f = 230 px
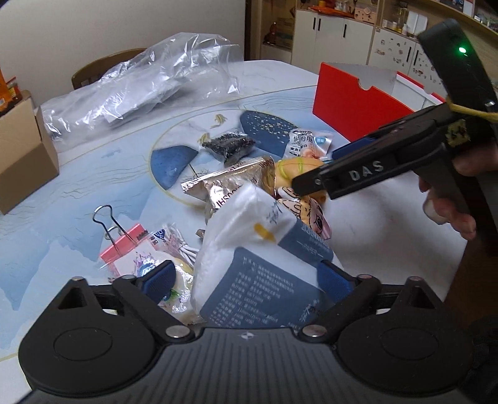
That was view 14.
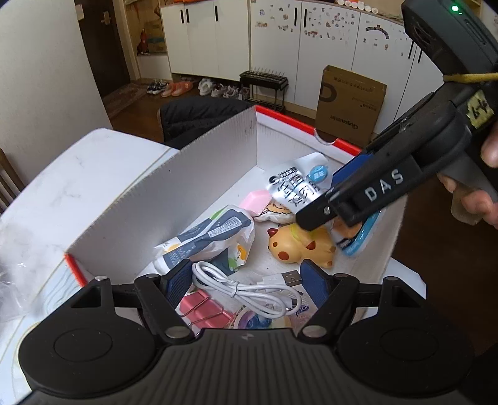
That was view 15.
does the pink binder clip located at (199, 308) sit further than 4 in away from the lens yep
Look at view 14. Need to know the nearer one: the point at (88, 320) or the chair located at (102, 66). point at (88, 320)
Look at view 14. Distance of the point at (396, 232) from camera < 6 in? nope
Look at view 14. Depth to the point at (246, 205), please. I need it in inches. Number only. 4.9
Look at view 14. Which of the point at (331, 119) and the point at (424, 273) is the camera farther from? point at (331, 119)
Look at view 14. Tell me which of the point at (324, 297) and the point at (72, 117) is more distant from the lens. point at (72, 117)
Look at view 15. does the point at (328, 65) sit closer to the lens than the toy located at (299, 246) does nope
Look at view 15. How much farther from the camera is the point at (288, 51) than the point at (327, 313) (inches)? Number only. 54.5
